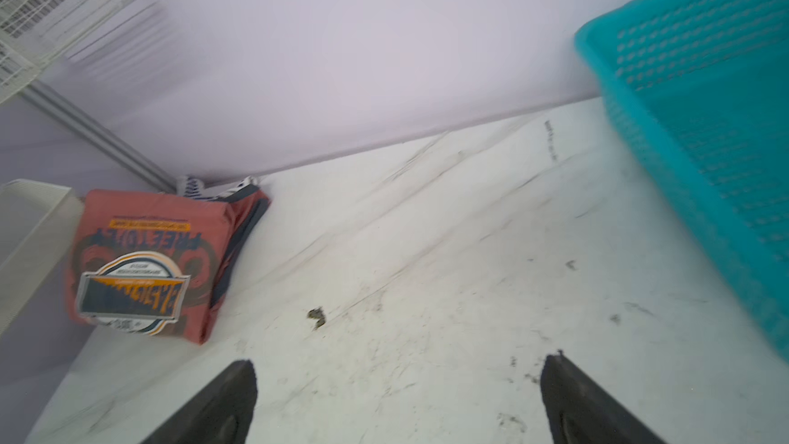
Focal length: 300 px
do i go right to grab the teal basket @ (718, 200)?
Yes
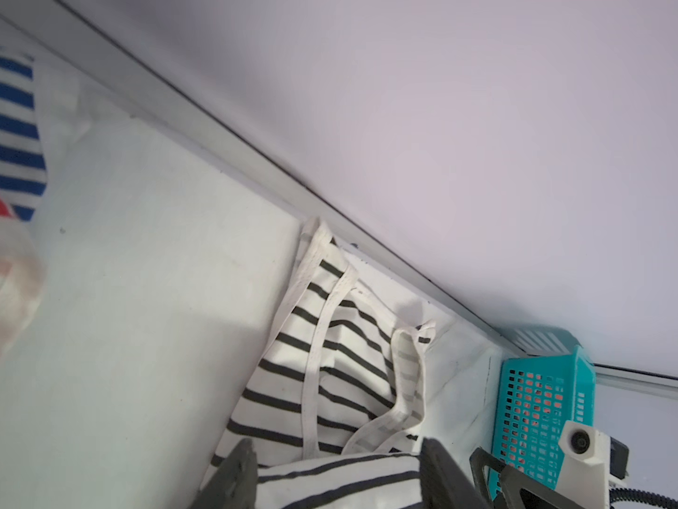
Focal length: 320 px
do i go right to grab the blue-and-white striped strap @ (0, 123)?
No
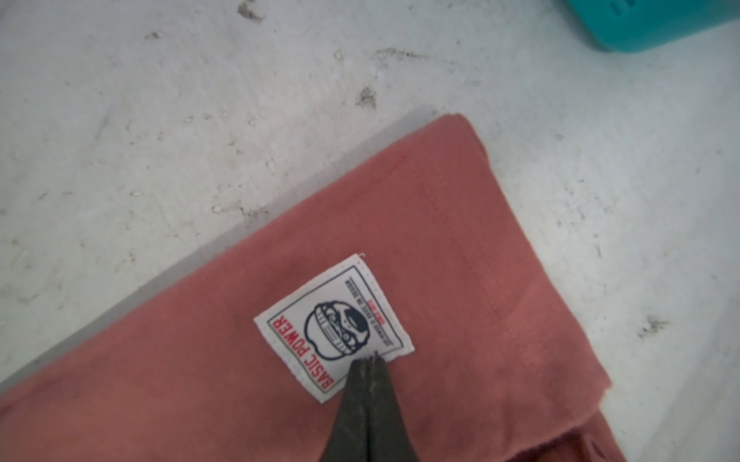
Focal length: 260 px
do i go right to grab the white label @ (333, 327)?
No
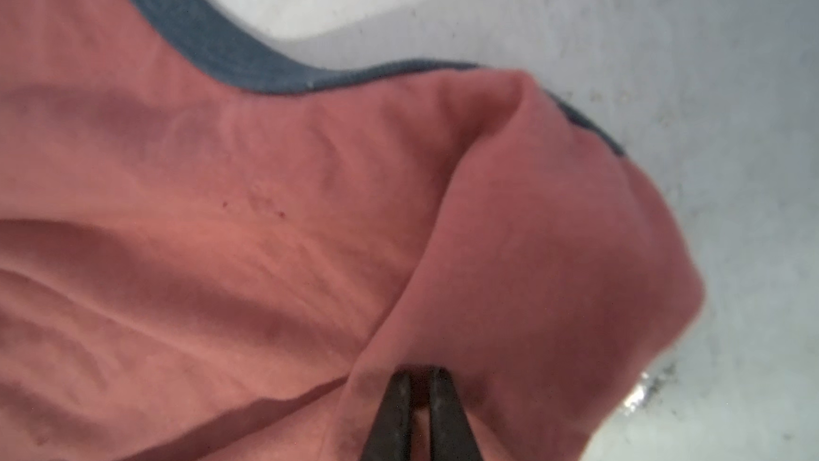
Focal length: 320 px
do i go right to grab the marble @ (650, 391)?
Yes
